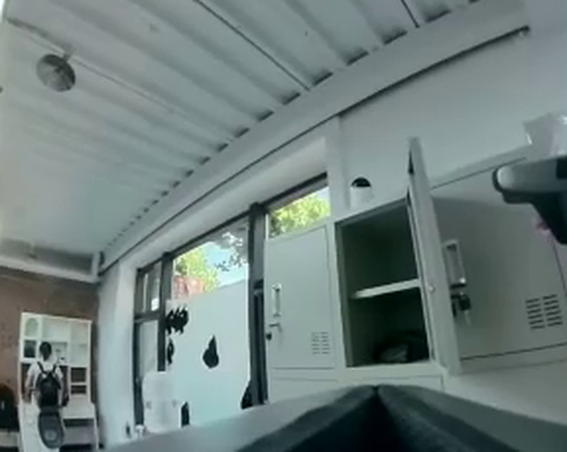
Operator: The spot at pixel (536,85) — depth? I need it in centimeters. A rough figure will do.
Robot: 87 centimeters
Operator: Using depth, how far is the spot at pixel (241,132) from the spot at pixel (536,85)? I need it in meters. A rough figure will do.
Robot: 1.81 meters
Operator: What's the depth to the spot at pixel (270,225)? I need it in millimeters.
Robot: 2384 millimeters
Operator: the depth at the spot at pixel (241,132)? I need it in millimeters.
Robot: 2132 millimeters
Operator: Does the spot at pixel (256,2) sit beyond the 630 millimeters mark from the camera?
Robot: Yes
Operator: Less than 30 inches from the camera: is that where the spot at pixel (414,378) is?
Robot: Yes
